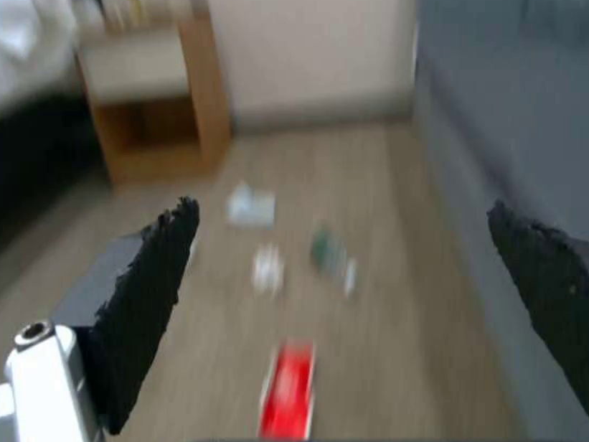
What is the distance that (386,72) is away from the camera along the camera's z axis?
1.40m

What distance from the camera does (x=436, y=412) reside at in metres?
0.56

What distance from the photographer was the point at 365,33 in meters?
1.29

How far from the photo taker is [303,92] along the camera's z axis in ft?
4.64

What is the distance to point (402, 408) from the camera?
559mm

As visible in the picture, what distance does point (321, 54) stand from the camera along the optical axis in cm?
133.8
